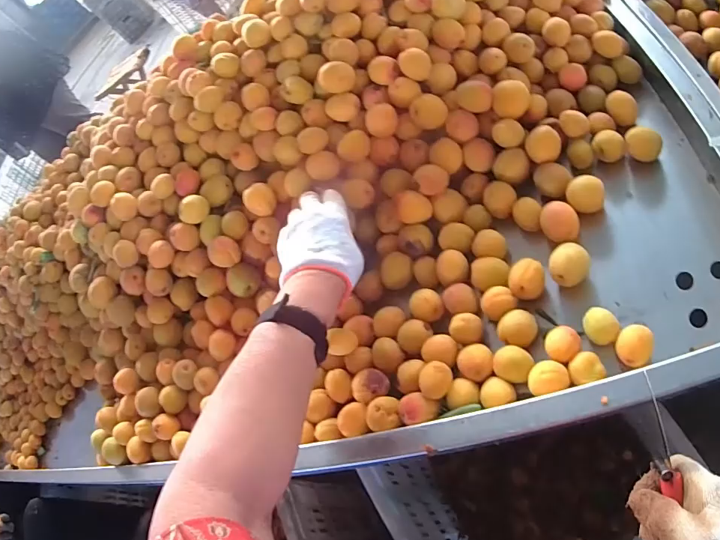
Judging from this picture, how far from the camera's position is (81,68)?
4224mm

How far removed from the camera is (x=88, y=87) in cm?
374.2

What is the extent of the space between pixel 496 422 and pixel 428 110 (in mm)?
338

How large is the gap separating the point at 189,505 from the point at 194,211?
16.48 inches

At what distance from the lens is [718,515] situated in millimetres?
192

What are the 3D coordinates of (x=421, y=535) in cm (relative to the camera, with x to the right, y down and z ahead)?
(7.6, 35.3, 53.5)

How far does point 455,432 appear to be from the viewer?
1.181 ft

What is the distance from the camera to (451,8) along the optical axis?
479 millimetres

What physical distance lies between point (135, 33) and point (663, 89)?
478.4 centimetres

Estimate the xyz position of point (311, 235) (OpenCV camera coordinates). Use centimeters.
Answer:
(-4.8, -3.4, 44.8)

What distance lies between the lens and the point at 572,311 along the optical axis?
42.0 centimetres

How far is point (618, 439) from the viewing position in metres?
0.579

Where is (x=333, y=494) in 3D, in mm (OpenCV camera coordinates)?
(-52, 390, 735)

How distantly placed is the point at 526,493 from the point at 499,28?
659 mm

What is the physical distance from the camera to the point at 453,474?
2.335 ft

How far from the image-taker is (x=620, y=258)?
41.3 cm
